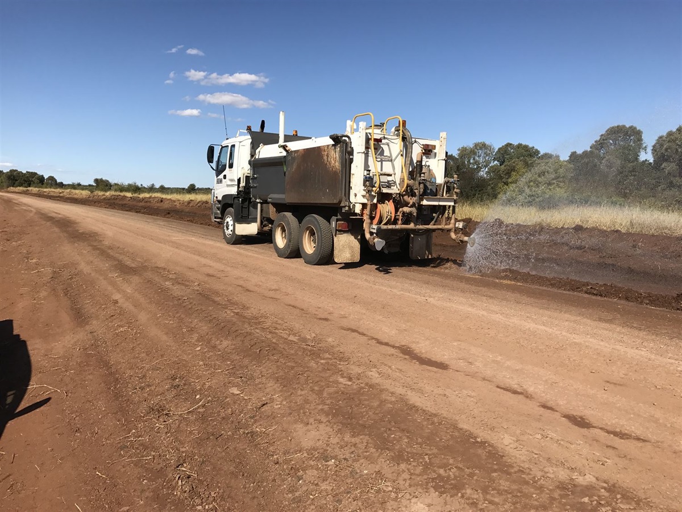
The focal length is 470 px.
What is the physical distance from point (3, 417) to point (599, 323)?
652 cm

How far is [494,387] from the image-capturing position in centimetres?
403

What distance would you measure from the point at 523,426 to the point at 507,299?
411 centimetres

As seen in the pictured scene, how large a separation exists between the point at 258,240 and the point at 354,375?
1163cm

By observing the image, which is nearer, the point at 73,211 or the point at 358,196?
the point at 358,196

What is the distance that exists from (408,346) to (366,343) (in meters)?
0.46

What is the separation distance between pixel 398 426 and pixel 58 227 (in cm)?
1793

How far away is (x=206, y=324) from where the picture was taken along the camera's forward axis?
5.89 metres

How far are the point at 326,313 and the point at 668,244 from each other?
11196 mm

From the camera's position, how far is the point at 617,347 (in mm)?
4988

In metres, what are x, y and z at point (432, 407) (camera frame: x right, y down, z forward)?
(0.72, 1.18, 3.66)

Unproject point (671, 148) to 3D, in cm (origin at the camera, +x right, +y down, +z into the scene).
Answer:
(1524, -494, 2155)

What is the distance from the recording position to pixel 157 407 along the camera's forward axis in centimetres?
391

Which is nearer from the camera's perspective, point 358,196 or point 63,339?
point 63,339

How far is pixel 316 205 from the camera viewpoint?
10.5 metres

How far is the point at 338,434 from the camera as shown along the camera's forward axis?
130 inches

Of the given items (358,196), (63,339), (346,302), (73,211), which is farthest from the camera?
(73,211)

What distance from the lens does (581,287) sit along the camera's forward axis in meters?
8.31

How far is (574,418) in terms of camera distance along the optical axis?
347 centimetres

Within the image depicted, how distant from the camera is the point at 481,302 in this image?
22.9 ft

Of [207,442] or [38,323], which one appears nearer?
[207,442]

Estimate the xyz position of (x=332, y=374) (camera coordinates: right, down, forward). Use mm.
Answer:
(-82, 1092, 4328)

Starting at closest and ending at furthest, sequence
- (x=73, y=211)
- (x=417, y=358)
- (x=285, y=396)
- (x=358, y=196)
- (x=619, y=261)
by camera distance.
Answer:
1. (x=285, y=396)
2. (x=417, y=358)
3. (x=358, y=196)
4. (x=619, y=261)
5. (x=73, y=211)
